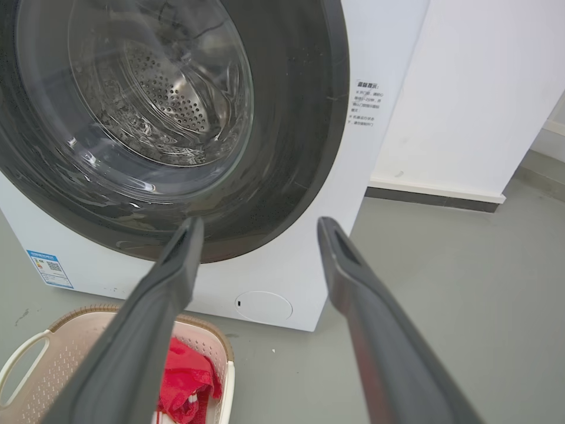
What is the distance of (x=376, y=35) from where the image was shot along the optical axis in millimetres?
298

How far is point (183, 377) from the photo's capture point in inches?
17.84

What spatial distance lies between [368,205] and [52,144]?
963 mm

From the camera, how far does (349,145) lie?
369 mm

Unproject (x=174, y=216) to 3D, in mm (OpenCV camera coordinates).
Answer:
(-165, 6, 430)

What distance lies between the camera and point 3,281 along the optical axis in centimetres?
66.9

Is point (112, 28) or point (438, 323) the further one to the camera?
point (438, 323)

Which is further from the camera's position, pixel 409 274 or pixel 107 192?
pixel 409 274

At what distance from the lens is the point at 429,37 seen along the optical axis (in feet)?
2.680

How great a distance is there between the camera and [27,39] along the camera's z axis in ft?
1.054

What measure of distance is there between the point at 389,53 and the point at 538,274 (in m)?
0.935

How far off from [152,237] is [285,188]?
0.235m

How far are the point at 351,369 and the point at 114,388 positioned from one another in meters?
0.645

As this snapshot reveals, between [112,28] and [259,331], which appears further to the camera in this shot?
[259,331]

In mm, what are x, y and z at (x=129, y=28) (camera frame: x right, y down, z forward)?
(-190, -229, 339)

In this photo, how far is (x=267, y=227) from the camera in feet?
1.328

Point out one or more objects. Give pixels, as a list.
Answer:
- white side handle [13, 368]

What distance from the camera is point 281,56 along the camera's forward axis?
29.0 cm
